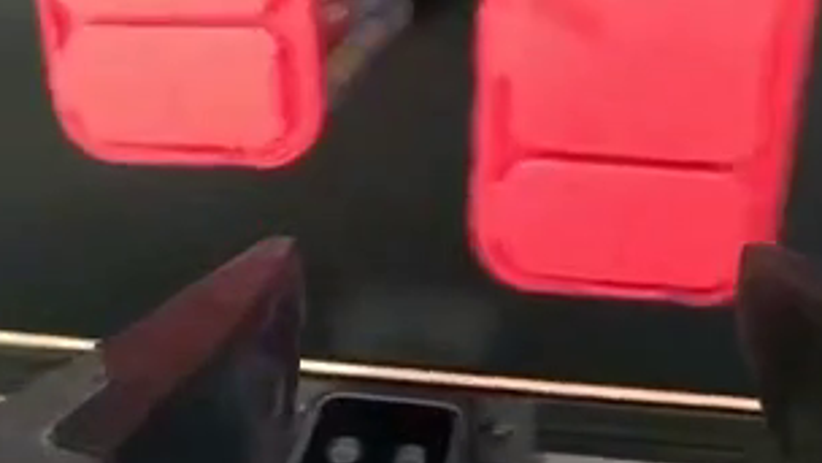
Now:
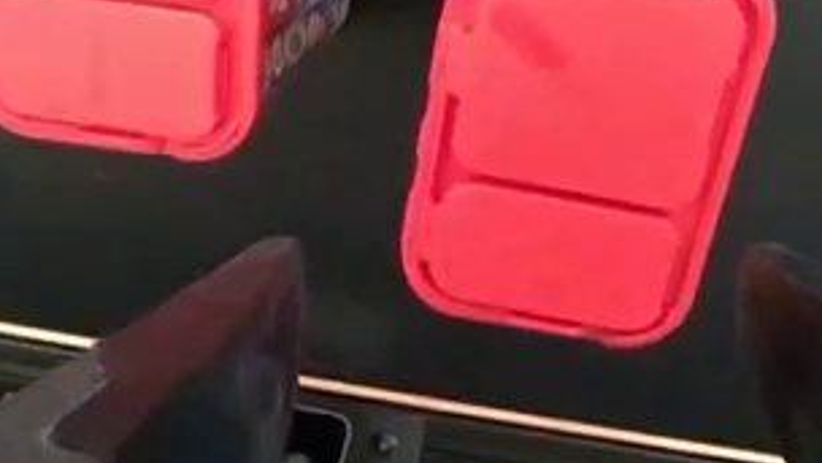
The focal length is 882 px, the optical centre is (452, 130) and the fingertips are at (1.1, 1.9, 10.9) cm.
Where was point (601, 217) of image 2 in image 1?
[663, 179]
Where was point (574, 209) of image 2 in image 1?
[635, 174]
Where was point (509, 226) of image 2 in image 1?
[572, 197]
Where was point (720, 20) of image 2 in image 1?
out of view
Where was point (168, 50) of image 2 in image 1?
[232, 66]
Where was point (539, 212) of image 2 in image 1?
[600, 181]
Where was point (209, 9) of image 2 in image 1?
[266, 24]
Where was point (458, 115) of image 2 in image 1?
[510, 95]
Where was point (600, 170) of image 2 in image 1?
[656, 132]
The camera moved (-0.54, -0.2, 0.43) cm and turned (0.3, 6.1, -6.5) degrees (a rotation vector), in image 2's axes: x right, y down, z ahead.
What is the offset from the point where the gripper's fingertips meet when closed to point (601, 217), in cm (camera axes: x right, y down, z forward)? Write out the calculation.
Match in image 1: (663, 179)
Lens distortion: small
Corrected for the turn = (663, 179) rotated by (-0.3, -6.1, 6.5) degrees = (559, 201)
Disparity in x = 559 - 601 = -42 px
Pixels from centre = 559 - 452 = 107 px
Depth = (focal length * move right - pixels from centre * move ahead) / disparity = (882 * (-0.54) - 107 * 0.43) / (-42) = (-476.28 - 46.01) / (-42) = -522.29 / (-42) = 12.4 cm
Right of the camera = (x - centre x) * depth / focal length = (601 - 452) * 12.4 / 882 = 2.1 cm
Down from the camera = (y - centre y) * depth / focal length = (217 - 130) * 12.4 / 882 = 1.2 cm
Offset = (right, down, depth) - fingertips = (2.1, 1.2, 12.4) - (1.1, 1.9, 10.9) = (1.0, -0.7, 1.5) cm
Between the fingers? no
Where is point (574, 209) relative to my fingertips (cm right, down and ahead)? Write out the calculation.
Match in image 1: (635, 174)
Lens distortion: small
Corrected for the turn = (635, 174) rotated by (-0.3, -6.1, 6.5) degrees = (533, 193)
Disparity in x = 533 - 574 = -41 px
Pixels from centre = 533 - 452 = 81 px
Depth = (focal length * move right - pixels from centre * move ahead) / disparity = (882 * (-0.54) - 81 * 0.43) / (-41) = (-476.28 - 34.83) / (-41) = -511.11 / (-41) = 12.5 cm
Right of the camera = (x - centre x) * depth / focal length = (574 - 452) * 12.5 / 882 = 1.7 cm
Down from the camera = (y - centre y) * depth / focal length = (209 - 130) * 12.5 / 882 = 1.1 cm
Offset = (right, down, depth) - fingertips = (1.7, 1.1, 12.5) - (1.1, 1.9, 10.9) = (0.6, -0.8, 1.6) cm
Between the fingers? no
